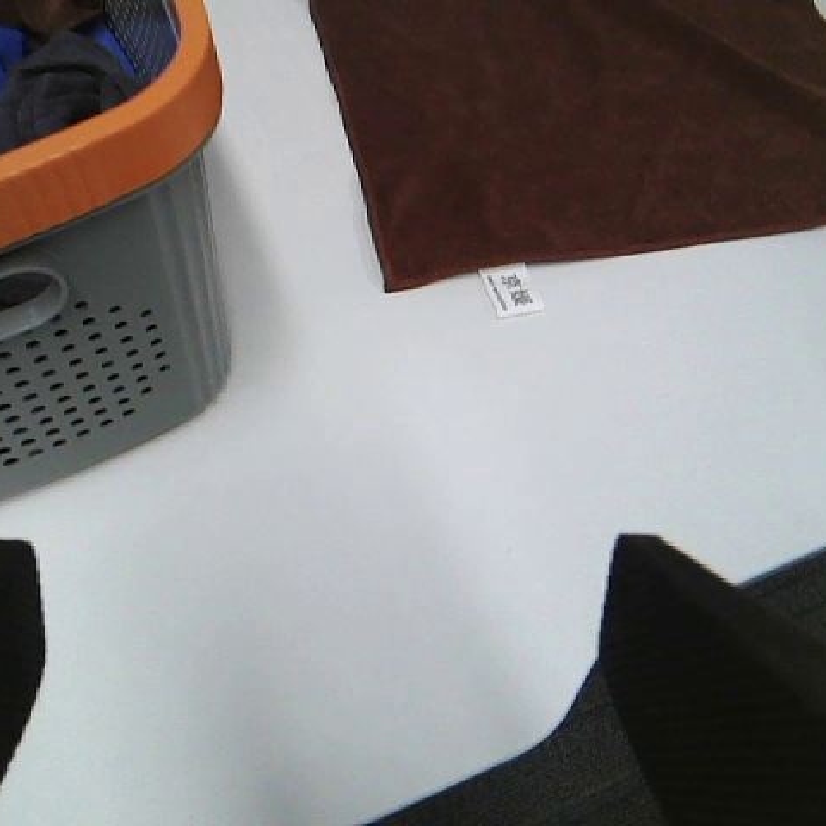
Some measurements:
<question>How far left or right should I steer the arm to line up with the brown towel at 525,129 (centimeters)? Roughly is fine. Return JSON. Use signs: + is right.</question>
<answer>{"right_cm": 13}</answer>
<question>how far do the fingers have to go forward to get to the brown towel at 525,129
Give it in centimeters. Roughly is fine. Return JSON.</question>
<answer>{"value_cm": 43}</answer>
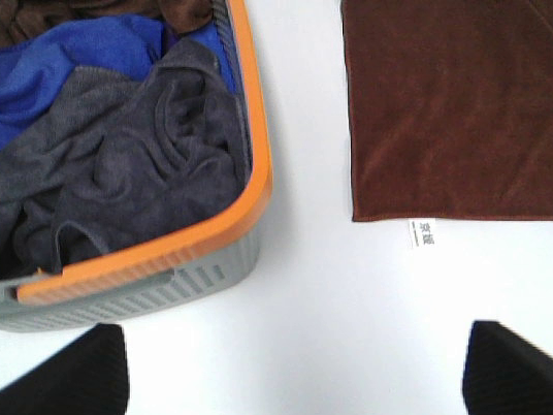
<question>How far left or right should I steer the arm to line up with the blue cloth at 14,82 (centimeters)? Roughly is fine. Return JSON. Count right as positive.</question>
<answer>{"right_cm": -22}</answer>
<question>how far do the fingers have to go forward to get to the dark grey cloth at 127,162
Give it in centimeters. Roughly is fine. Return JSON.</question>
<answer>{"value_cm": 28}</answer>
